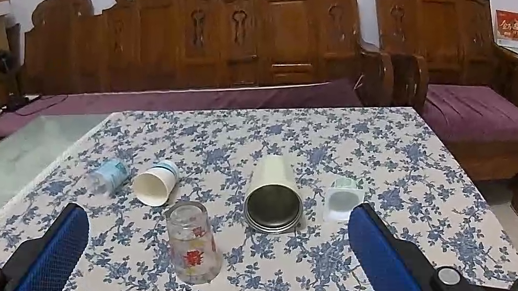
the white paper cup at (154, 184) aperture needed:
2.7 in
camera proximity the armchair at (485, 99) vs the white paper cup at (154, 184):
the white paper cup
